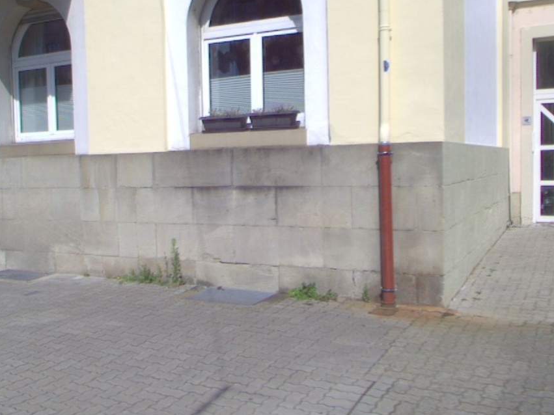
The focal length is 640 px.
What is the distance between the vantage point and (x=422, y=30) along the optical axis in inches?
244

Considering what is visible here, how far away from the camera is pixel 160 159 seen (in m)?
7.53

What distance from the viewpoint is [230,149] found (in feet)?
23.3

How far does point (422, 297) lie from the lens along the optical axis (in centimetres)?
631

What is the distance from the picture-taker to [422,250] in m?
6.29

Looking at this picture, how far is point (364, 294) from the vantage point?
6.55m

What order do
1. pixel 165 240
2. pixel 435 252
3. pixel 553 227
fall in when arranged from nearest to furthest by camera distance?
pixel 435 252 → pixel 165 240 → pixel 553 227

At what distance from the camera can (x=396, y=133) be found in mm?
6404

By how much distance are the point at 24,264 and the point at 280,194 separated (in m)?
4.02

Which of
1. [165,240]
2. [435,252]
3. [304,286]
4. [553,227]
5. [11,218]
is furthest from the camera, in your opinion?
[553,227]

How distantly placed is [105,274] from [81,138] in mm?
1771

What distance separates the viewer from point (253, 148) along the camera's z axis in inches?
275

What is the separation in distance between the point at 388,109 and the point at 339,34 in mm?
946

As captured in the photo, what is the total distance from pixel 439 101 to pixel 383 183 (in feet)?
3.00

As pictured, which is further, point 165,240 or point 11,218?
point 11,218

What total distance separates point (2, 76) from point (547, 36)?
8968mm

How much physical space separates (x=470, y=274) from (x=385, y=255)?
157cm

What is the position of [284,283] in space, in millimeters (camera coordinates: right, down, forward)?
(76, 794, 6954)

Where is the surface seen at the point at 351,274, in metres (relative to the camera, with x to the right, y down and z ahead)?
(0.75, 0.65, 6.60)

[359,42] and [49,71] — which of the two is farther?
[49,71]

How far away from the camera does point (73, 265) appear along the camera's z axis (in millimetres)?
8253

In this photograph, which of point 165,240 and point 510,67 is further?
point 510,67

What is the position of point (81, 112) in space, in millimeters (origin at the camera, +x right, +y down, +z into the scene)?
(-2573, -1197, 8224)
